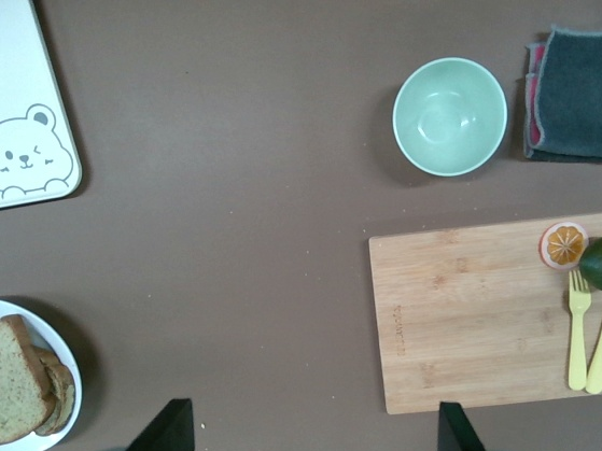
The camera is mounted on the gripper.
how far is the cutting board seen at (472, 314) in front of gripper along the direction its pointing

Around 13.9 inches forward.

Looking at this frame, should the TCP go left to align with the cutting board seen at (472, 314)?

nope

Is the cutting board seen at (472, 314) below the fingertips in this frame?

Nope.

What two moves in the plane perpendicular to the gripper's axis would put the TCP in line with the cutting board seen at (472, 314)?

Shift 6.7 inches right and 2.0 inches down.

